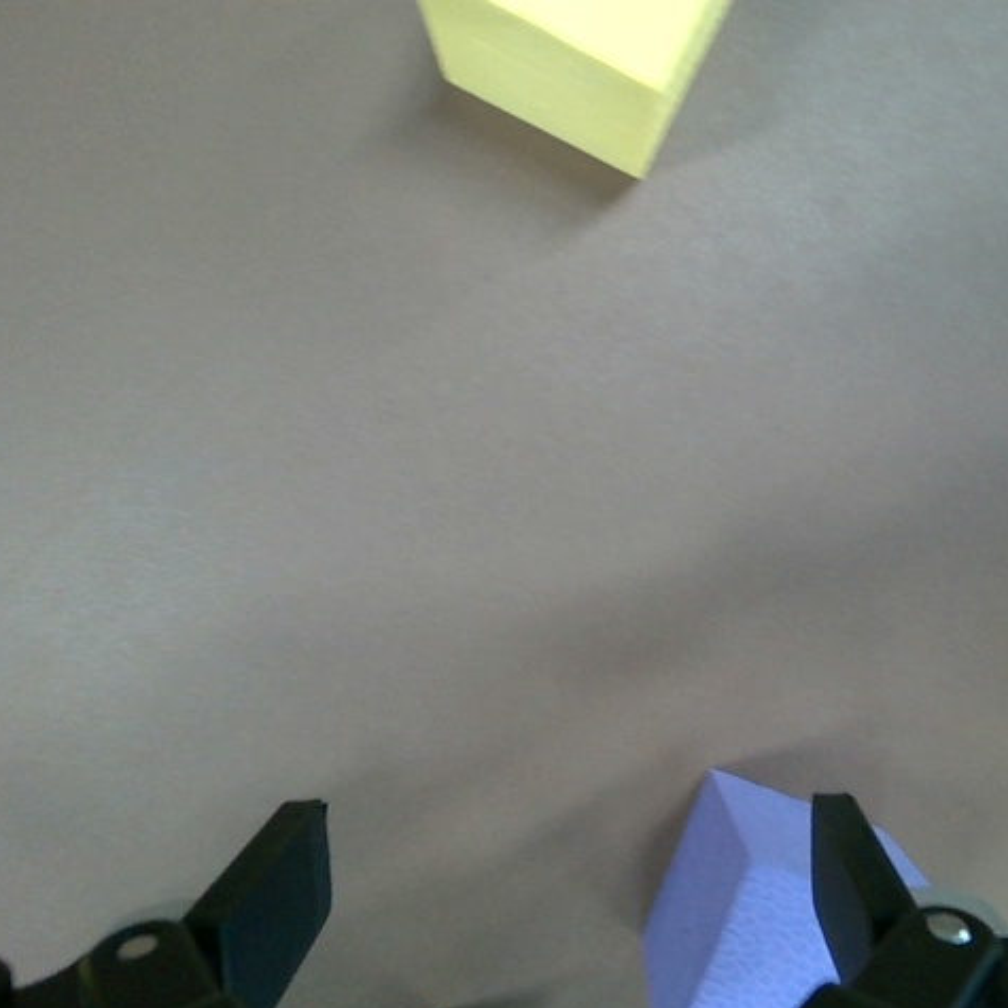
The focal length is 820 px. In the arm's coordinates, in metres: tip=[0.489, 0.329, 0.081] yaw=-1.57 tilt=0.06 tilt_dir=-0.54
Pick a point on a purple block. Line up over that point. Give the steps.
Purple block: pixel (735, 949)
Spot straight below the gripper: (578, 691)
Offset right in the picture ≈ 0.039 m
Offset up in the picture ≈ -0.052 m
Picture right, in the arm's axes = (cos(yaw), sin(yaw)) = (cos(-1.57), sin(-1.57)) = (0.001, -1.000)
Picture up, in the arm's axes = (-sin(yaw), cos(yaw)) = (1.000, 0.001)
Move = offset right × picture right + offset up × picture up = 0.039 × (0.001, -1.000) + (-0.052) × (1.000, 0.001) = (-0.052, -0.039) m
Target = tip + move = (0.489, 0.329) + (-0.052, -0.039) = (0.437, 0.290) m
Length of the move = √((-0.052)² + (-0.039)²) = 0.065 m
Lined up before the move (within 0.02 m)? 0.065 ≥ 0.02, so no
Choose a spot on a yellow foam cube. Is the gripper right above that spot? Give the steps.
Yellow foam cube: pixel (599, 73)
Spot straight below the gripper: (578, 691)
Offset right in the picture ≈ 0.008 m
Offset up in the picture ≈ 0.158 m
Picture right, in the arm's axes = (cos(yaw), sin(yaw)) = (cos(-1.57), sin(-1.57)) = (0.001, -1.000)
Picture up, in the arm's axes = (-sin(yaw), cos(yaw)) = (1.000, 0.001)
Move = offset right × picture right + offset up × picture up = 0.008 × (0.001, -1.000) + 0.158 × (1.000, 0.001) = (0.158, -0.008) m
Target = tip + move = (0.489, 0.329) + (0.158, -0.008) = (0.647, 0.321) m
Length of the move = √(0.158² + (-0.008)²) = 0.158 m
Lined up (within 0.02 m)? 0.158 ≥ 0.02, so no
